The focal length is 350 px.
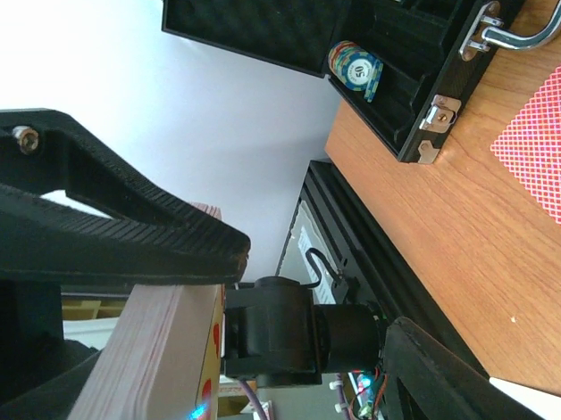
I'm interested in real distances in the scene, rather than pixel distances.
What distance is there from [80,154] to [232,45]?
1.253ft

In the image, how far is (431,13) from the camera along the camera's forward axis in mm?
276

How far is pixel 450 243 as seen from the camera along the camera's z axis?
263mm

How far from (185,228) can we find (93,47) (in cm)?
45.2

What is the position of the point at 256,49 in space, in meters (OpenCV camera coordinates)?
(-0.029, -0.199, 0.432)

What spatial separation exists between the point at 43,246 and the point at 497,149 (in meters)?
0.26

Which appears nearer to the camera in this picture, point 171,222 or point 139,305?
point 139,305

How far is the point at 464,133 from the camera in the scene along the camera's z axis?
0.853ft

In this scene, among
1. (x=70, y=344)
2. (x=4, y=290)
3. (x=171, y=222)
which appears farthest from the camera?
(x=70, y=344)

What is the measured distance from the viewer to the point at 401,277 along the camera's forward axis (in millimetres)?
322

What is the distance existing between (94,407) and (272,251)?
622mm

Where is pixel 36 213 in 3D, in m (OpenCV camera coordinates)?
(-0.043, 0.001, 0.062)

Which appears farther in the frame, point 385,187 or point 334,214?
point 334,214

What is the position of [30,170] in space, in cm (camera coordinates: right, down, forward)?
(-6.4, -1.0, 9.0)

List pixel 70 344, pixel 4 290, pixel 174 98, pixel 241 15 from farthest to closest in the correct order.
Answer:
pixel 174 98 > pixel 241 15 > pixel 70 344 > pixel 4 290

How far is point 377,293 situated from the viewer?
0.34 m

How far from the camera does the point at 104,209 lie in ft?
0.32

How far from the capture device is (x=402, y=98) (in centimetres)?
31.8

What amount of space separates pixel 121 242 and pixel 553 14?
252 millimetres

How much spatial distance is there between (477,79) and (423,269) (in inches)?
5.92

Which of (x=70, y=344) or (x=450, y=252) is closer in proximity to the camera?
(x=70, y=344)

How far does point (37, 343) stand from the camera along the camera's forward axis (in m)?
0.13

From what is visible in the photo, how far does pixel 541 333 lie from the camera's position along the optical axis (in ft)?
0.63
